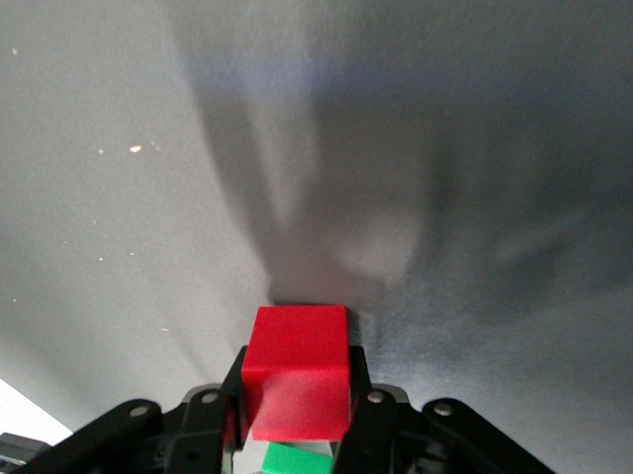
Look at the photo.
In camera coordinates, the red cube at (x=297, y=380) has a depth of 4.9 inches.
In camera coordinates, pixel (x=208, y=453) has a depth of 3.5 inches.
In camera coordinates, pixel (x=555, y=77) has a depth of 3.2 inches.
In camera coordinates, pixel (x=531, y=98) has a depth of 3.4 inches.
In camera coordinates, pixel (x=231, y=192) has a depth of 5.1 inches.
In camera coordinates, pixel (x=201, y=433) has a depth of 3.8 inches.
